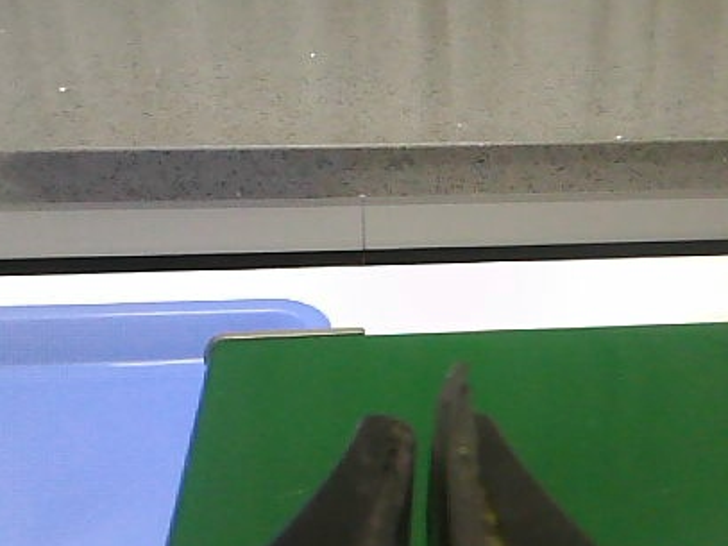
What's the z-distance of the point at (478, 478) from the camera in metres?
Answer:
About 0.093 meters.
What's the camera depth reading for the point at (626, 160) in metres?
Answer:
About 0.586 meters.
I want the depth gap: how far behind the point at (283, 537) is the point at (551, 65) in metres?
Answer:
About 0.630 meters.
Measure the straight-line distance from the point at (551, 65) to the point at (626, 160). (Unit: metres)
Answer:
About 0.161 meters.
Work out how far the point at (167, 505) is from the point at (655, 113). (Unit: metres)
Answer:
About 0.418 meters.
